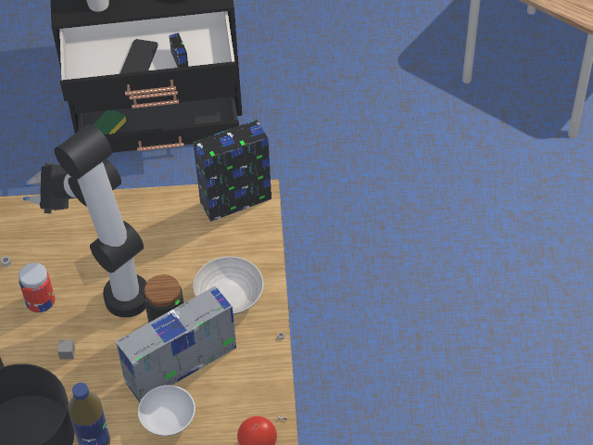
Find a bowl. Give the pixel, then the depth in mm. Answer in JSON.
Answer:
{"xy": [232, 281], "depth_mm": 3004}

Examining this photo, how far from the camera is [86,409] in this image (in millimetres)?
2639

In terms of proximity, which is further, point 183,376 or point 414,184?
point 414,184

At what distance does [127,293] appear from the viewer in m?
2.92

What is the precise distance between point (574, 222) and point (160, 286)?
1.60 m

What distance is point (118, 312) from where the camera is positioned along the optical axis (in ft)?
9.65

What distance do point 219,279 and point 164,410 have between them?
335 millimetres

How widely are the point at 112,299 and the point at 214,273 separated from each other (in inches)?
8.90

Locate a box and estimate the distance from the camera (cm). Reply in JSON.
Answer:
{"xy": [233, 170], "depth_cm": 300.8}

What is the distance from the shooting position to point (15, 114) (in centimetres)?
431.5

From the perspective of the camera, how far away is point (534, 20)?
4.52 meters

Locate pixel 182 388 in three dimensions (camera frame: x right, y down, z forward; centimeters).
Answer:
(-23.0, 33.4, 281.2)

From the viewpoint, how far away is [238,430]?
107.41 inches

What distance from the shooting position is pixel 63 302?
2.98 metres

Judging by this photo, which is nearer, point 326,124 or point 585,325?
point 585,325

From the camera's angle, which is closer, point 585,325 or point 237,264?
point 237,264

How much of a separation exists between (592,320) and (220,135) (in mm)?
1349

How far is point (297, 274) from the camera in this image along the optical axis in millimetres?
3922

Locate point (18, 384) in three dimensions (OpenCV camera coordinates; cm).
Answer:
(-55.7, 32.4, 280.6)
